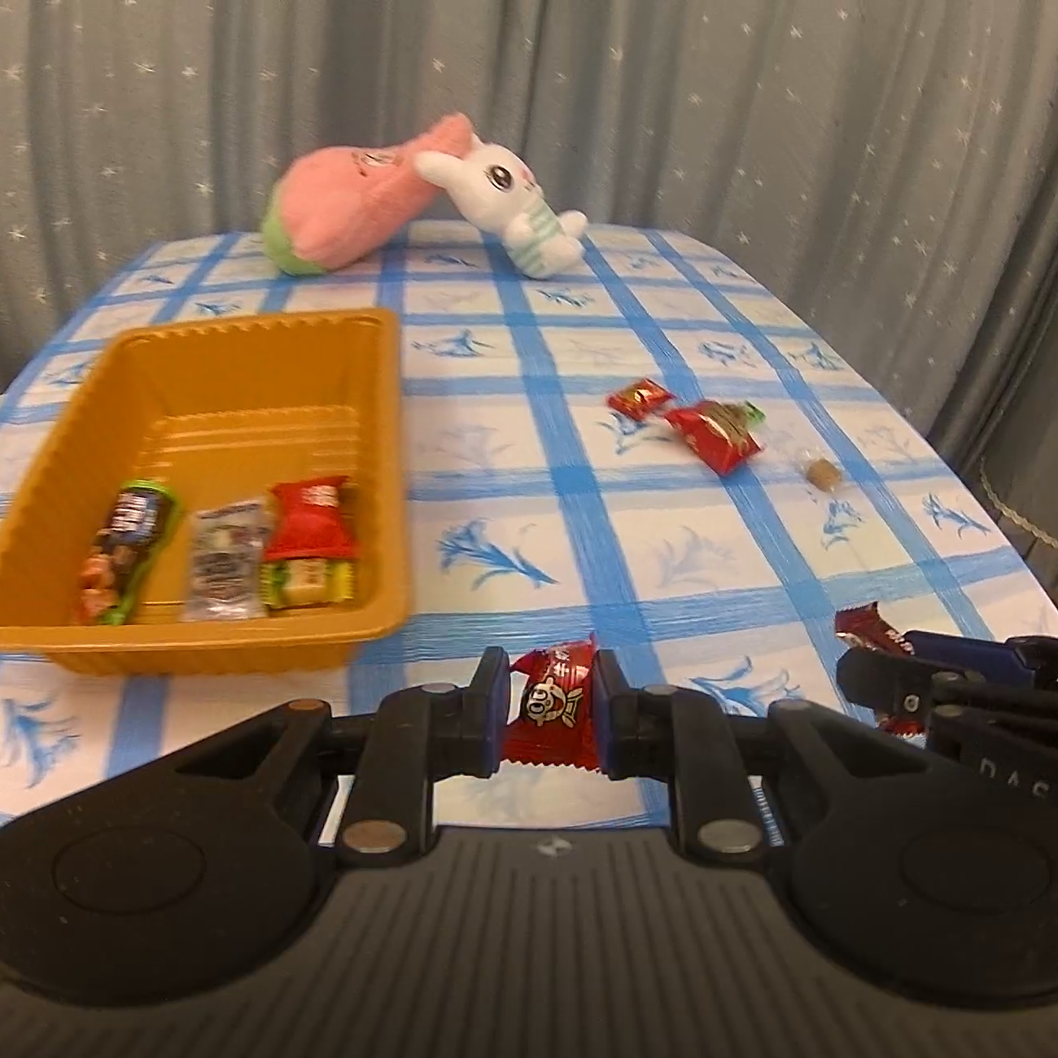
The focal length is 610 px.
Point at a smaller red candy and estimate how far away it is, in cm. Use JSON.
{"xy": [715, 431], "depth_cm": 39.7}
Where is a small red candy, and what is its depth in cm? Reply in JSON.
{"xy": [553, 725], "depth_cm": 13.5}
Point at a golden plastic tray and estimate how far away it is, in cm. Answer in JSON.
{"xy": [223, 409], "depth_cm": 38.7}
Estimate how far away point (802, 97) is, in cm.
72.0
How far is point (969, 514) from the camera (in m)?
0.407
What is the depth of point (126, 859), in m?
0.046
